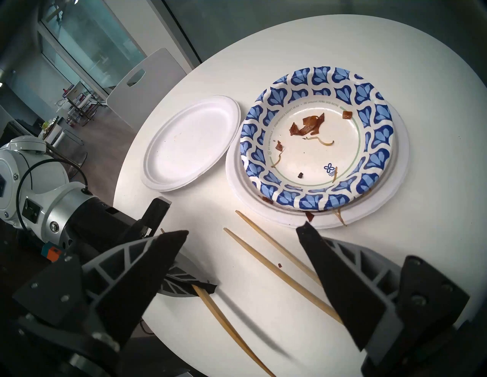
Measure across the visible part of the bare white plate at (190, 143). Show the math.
Real span ≈ 25.3 cm
Edges: (143, 182), (237, 103)
Span in the image = √((237 - 143)² + (182 - 103)²) = 123 px
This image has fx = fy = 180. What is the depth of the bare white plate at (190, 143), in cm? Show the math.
Depth = focal length × real span / span in the image = 180 × 25.3 / 123 = 37.0 cm
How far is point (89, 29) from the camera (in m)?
2.100
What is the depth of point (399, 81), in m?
0.265
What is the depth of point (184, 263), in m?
0.220
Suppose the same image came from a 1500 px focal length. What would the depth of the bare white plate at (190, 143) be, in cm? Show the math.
Depth = focal length × real span / span in the image = 1500 × 25.3 / 123 = 308.5 cm
